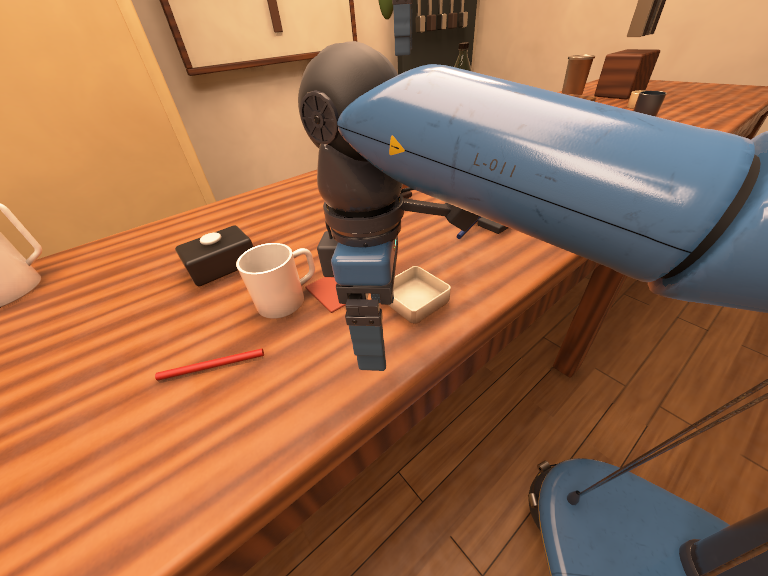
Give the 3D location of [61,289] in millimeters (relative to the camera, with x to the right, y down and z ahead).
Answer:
(-662, 3, 667)

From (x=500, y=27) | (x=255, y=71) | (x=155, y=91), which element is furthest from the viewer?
(x=500, y=27)

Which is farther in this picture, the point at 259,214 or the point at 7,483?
the point at 259,214

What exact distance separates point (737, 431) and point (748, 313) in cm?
82.7

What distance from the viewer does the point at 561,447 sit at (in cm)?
125.9

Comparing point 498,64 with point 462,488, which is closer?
point 462,488

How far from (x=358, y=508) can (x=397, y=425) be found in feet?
2.77

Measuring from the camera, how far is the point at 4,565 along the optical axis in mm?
315

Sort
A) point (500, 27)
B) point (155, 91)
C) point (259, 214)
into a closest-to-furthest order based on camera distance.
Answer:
point (259, 214) < point (155, 91) < point (500, 27)

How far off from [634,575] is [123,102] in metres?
2.21

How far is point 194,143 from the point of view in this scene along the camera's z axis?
2.16m

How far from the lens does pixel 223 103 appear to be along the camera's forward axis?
216.3 centimetres

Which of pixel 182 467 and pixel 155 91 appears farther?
pixel 155 91

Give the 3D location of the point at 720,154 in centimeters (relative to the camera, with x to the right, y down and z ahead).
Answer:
(13.9, -5.5, 13.4)

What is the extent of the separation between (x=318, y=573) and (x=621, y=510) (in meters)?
0.91

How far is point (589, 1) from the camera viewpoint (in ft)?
8.09

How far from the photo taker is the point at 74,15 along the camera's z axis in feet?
3.63

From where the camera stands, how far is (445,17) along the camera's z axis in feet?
8.53

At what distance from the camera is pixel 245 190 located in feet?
8.24

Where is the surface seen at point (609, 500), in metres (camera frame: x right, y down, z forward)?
(0.616, 0.581, 0.888)

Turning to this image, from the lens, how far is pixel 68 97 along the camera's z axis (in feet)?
3.88

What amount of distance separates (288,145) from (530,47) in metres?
2.33

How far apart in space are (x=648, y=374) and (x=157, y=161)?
2.40 m
